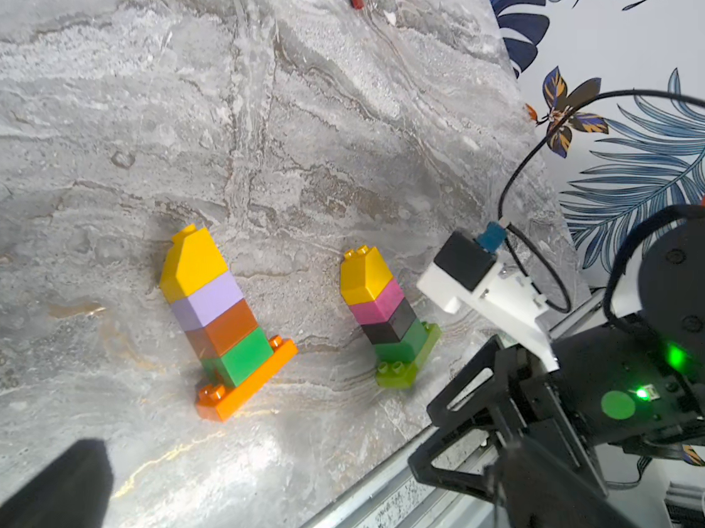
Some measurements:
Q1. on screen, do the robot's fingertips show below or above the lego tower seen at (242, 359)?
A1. Below

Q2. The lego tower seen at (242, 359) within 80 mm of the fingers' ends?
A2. No

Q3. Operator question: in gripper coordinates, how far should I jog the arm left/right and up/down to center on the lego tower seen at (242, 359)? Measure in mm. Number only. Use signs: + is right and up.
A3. -39, -95

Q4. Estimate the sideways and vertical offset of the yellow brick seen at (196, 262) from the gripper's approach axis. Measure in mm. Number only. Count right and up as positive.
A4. -66, -45

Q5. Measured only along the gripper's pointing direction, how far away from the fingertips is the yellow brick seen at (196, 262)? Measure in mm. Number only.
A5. 154

